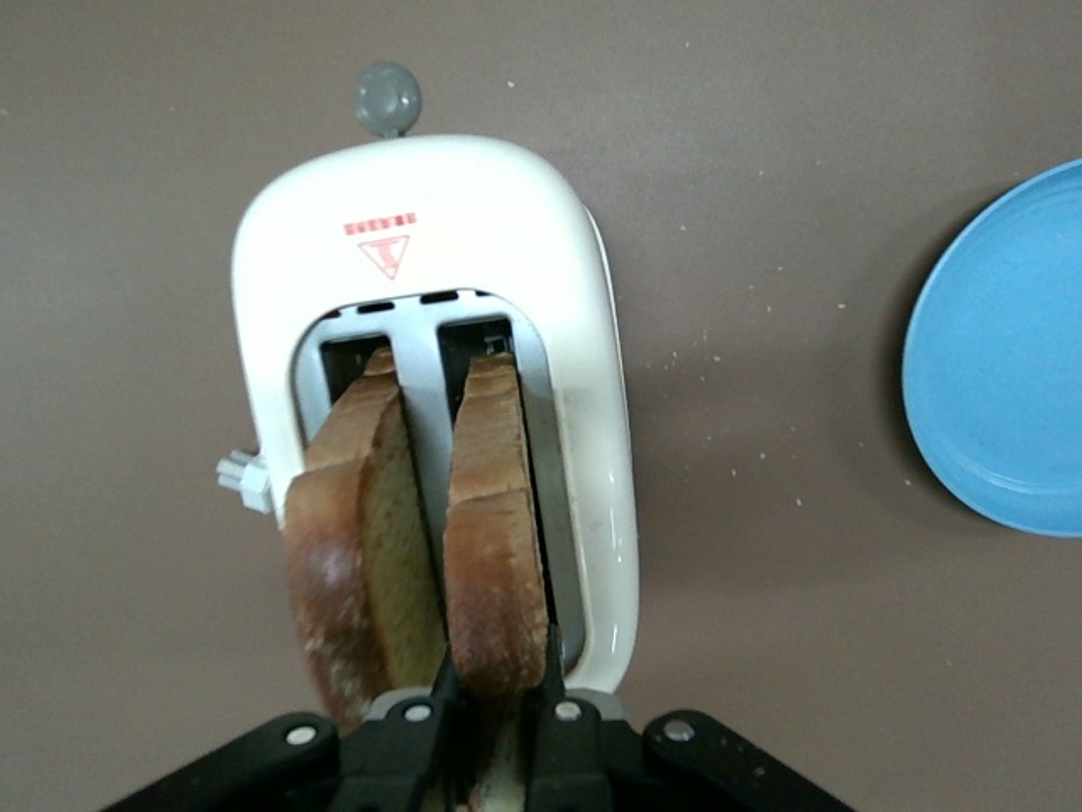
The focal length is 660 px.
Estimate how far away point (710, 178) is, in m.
0.350
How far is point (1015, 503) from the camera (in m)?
0.362
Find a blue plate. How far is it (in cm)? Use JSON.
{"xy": [993, 342], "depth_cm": 35.1}
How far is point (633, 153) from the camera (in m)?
0.350
